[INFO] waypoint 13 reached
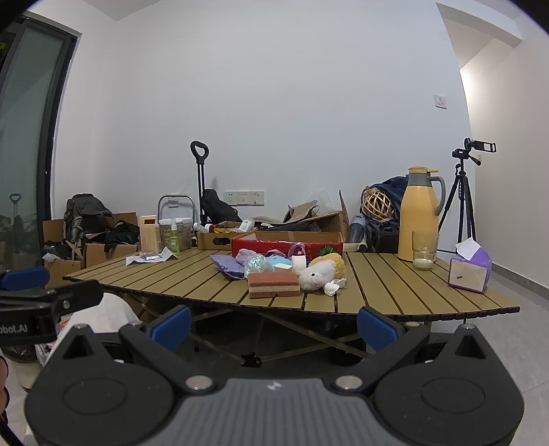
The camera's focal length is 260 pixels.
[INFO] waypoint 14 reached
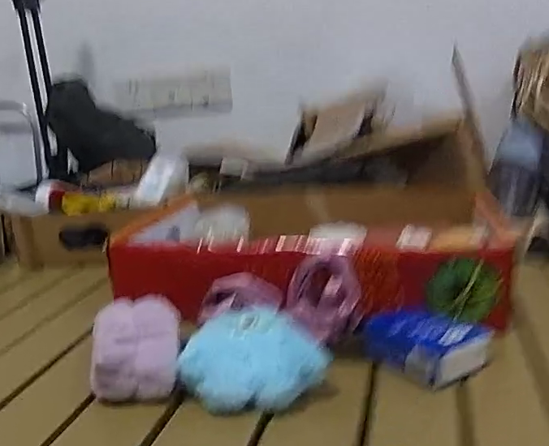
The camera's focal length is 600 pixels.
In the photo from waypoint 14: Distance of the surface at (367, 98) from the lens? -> Around 37.5 in.
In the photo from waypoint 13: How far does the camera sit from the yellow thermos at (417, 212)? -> 27.5 in, roughly.
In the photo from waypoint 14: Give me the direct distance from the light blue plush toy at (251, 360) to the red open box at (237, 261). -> It's about 4.7 in.
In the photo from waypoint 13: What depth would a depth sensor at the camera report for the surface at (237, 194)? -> About 60.2 in.
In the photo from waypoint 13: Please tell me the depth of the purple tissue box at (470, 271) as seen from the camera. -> Roughly 17.6 in.
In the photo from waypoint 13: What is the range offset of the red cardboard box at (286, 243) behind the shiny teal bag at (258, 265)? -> Roughly 5.9 in.
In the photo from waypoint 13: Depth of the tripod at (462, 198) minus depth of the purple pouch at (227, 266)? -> Estimated 16.6 in.
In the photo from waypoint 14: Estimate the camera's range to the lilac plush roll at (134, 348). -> Approximately 14.3 in.
